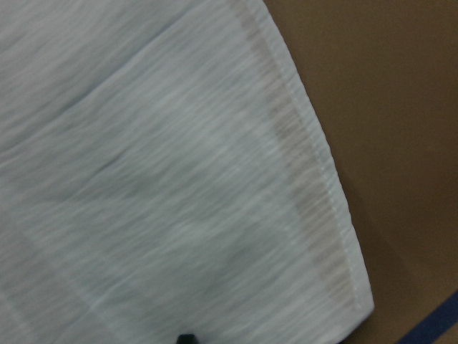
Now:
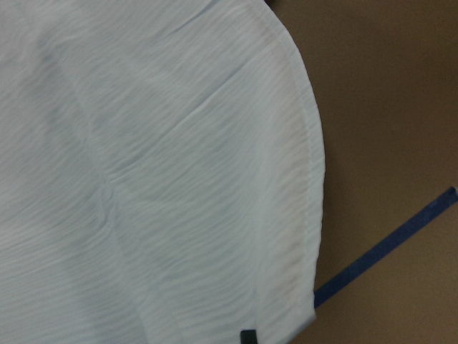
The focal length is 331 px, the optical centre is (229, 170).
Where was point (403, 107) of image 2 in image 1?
[438, 119]
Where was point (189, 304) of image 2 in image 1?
out of view
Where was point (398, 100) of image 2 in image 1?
[431, 108]
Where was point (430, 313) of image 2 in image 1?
out of view
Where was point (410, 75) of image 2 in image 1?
[447, 72]
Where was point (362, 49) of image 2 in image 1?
[377, 30]
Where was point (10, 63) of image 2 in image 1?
out of view
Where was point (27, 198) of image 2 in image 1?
out of view
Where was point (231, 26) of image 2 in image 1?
out of view
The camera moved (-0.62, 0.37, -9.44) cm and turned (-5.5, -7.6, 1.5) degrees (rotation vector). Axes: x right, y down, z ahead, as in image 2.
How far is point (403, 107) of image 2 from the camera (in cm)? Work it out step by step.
Same point in image 1: (438, 119)
Lens distortion: small
Without the rotation = (438, 119) rotated by (5.5, 7.6, -1.5) degrees = (509, 72)
Disparity in x = 509 - 403 = 106 px
Pixels from centre = 509 - 229 = 280 px
Depth = (focal length · move right - pixels from centre · move ahead) / disparity = (331 · (-0.62) - 280 · (-9.44)) / 106 = (-205.22 - (-2643.2)) / 106 = 2437.98 / 106 = 23.0 cm
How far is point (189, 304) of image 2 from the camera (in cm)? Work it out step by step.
Same point in image 1: out of view, so can't triangulate
Estimated depth ≈ 25.6 cm
